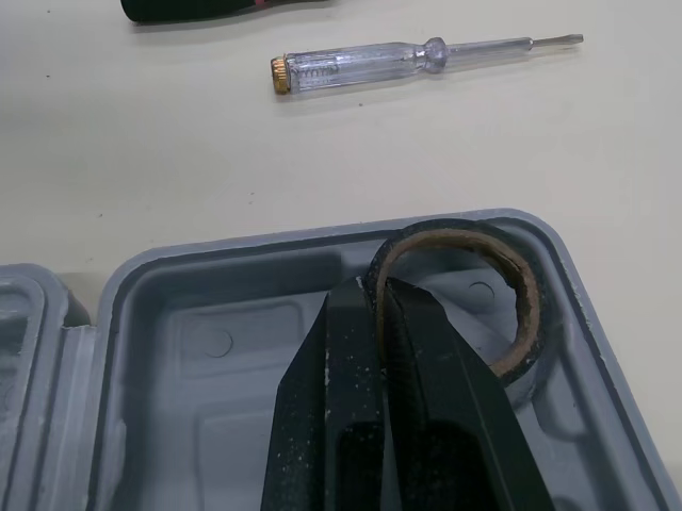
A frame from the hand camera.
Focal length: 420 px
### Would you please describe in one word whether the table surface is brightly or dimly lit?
Brightly

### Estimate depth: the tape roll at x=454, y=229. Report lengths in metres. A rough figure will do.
0.10

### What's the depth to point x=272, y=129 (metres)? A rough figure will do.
0.15

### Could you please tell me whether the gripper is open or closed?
The gripper is closed, pinching the edge of a ring-shaped object.

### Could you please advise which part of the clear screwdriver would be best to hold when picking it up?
Its clear handle

